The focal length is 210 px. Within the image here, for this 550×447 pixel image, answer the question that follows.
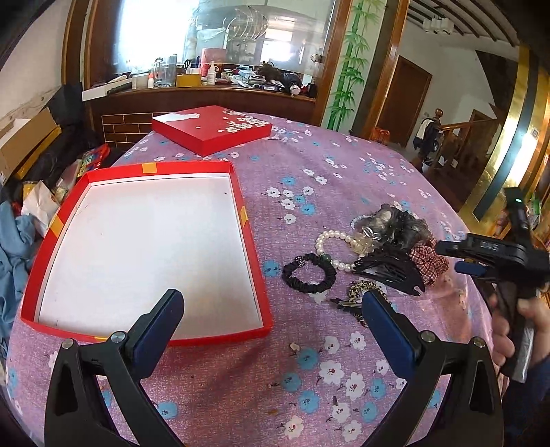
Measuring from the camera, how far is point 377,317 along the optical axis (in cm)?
8.8

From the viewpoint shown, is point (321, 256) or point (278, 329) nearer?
point (278, 329)

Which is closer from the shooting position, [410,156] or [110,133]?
[110,133]

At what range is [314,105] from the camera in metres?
0.768

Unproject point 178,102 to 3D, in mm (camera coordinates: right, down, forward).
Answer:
(-396, -528, 699)

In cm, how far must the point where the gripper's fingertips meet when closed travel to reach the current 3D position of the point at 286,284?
9.3

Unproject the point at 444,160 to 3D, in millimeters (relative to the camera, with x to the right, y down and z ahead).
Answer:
(2550, -1035, 2249)

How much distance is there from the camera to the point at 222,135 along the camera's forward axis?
0.399m

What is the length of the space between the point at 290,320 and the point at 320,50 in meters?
1.033

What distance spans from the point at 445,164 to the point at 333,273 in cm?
333.2

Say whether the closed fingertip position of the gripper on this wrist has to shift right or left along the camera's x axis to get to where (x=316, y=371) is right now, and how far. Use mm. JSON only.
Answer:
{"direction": "right", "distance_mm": 38}

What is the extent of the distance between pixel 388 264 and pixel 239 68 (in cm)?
99.1

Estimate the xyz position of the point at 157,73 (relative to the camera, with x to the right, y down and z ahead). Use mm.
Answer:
(-489, -664, 608)

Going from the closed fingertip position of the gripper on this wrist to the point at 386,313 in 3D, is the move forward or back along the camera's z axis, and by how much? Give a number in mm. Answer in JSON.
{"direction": "back", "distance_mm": 49}

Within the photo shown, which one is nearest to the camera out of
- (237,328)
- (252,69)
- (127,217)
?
(237,328)

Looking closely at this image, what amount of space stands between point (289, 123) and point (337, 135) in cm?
18.0

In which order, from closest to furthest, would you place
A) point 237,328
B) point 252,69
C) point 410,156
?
point 237,328
point 252,69
point 410,156

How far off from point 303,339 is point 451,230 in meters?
0.473

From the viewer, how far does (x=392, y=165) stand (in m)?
0.591

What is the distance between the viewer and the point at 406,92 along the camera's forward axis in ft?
10.427

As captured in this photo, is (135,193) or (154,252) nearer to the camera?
(154,252)

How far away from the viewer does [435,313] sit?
21.2 cm

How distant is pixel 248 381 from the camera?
14.0 cm

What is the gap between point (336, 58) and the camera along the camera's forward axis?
2.031 ft

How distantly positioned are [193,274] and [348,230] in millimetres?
220

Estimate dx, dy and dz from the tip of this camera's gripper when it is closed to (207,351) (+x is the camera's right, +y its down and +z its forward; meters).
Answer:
(-0.056, 0.069, 0.022)

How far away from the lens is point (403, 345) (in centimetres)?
6.2
